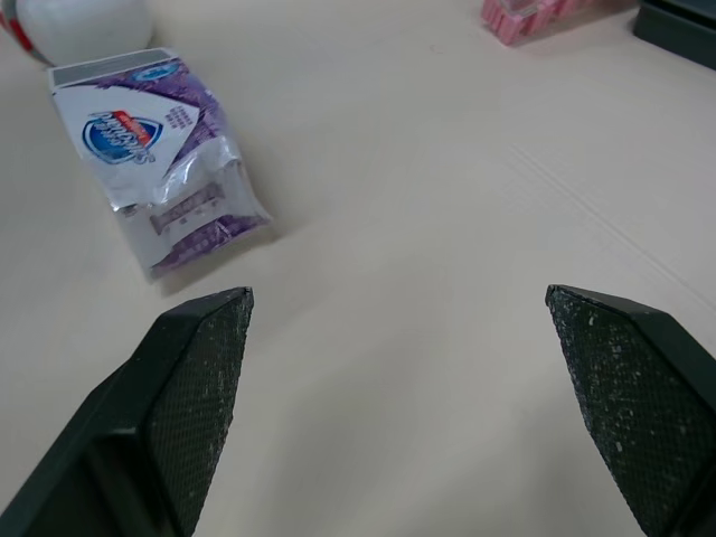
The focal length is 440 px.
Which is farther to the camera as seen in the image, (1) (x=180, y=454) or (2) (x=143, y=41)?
(2) (x=143, y=41)

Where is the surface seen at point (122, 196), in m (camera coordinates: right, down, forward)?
(-0.088, -0.027, 0.160)

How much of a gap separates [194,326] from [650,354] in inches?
2.86

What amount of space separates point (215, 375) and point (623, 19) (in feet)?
1.22

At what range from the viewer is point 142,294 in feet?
0.56

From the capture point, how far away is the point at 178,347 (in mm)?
66

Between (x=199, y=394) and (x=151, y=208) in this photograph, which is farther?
(x=151, y=208)

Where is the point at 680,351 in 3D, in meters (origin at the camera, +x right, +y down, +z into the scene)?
(0.049, 0.013, 0.065)

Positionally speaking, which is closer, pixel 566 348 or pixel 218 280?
pixel 566 348

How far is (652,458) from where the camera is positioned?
0.219ft

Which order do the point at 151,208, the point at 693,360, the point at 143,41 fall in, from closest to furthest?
the point at 693,360 < the point at 151,208 < the point at 143,41

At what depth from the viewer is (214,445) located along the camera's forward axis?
0.256 ft

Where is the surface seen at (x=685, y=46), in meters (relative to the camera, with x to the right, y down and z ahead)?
(0.205, -0.141, 0.272)

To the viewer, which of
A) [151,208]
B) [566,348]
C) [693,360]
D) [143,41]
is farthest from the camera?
[143,41]

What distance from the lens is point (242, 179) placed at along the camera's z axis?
0.566 ft

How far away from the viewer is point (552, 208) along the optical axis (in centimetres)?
19.5

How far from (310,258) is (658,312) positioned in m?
0.12

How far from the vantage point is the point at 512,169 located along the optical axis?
213 mm

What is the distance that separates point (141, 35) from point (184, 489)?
10.86 inches

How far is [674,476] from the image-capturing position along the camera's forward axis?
2.45 inches

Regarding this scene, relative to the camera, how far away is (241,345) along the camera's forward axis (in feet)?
0.32
